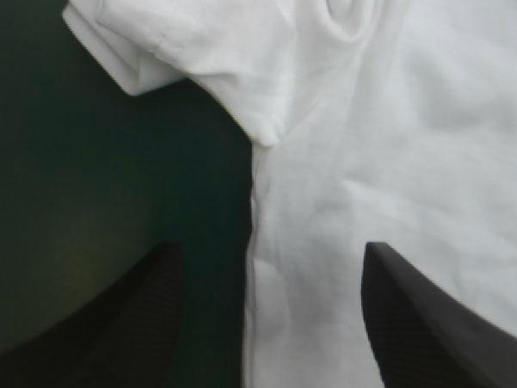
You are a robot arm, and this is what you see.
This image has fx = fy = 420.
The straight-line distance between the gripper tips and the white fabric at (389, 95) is 0.071 metres.
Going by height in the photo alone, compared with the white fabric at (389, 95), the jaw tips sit lower.
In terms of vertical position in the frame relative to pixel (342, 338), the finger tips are further up.
